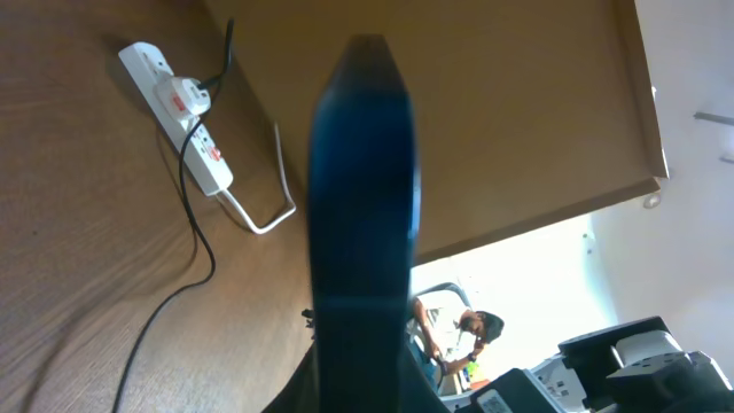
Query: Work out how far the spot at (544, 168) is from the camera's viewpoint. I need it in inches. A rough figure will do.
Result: Approximately 33 inches
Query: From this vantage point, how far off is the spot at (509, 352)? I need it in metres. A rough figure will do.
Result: Approximately 2.98 metres
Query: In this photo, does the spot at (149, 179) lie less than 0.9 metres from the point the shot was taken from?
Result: Yep
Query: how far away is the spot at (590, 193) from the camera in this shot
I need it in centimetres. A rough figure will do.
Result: Approximately 86 centimetres
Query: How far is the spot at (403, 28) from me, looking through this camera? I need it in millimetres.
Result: Approximately 756 millimetres
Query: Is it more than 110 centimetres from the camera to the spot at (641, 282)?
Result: Yep
